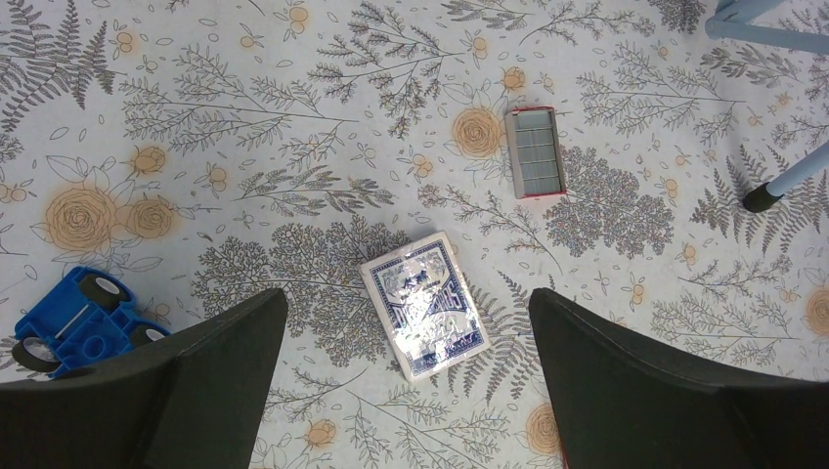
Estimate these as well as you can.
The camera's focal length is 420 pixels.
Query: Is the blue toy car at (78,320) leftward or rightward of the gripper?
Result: left
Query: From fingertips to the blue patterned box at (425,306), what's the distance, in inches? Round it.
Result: 6 inches
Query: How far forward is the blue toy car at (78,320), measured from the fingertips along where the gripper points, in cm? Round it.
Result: 4 centimetres
